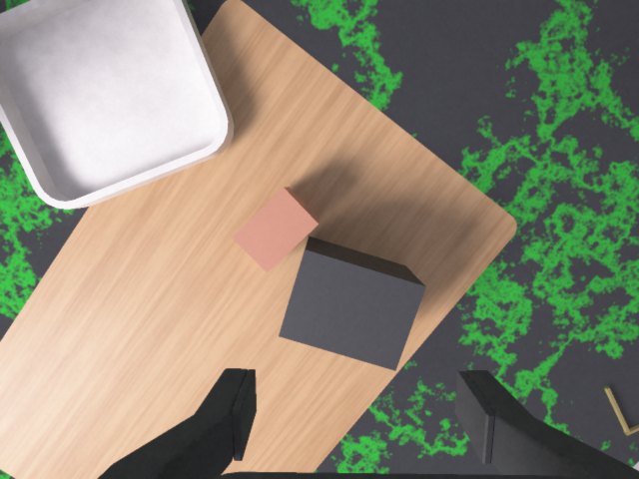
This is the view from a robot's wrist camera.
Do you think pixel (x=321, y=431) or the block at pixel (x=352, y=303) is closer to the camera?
The block at pixel (x=352, y=303)
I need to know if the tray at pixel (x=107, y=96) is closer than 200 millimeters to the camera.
Nope
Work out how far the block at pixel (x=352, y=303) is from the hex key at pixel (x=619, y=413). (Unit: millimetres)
Approx. 244 millimeters
